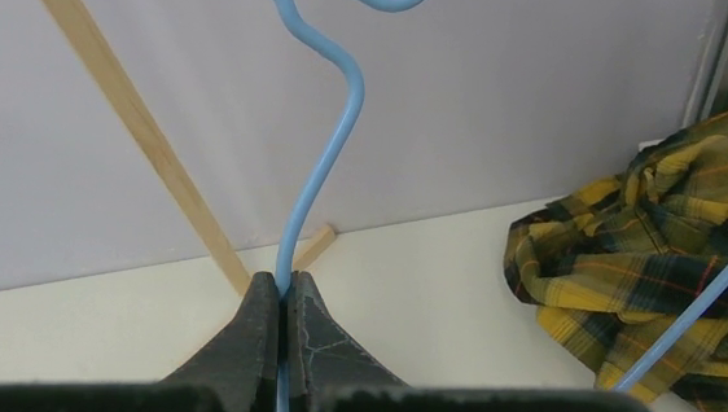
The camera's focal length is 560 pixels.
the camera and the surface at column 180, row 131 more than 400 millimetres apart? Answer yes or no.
yes
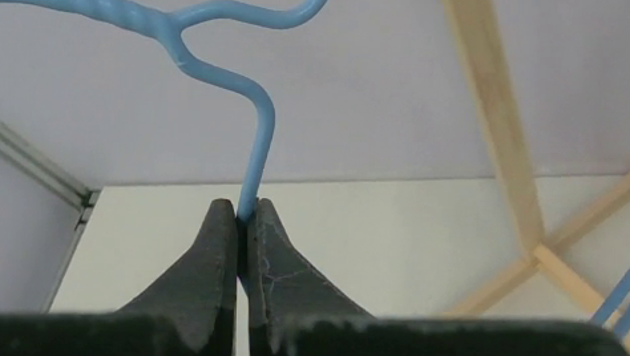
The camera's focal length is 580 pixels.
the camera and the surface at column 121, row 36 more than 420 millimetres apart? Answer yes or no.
yes
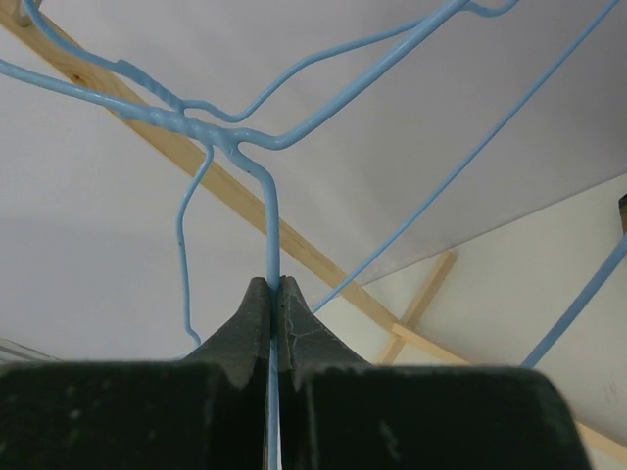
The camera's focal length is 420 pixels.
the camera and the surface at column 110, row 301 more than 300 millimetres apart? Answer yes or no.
yes
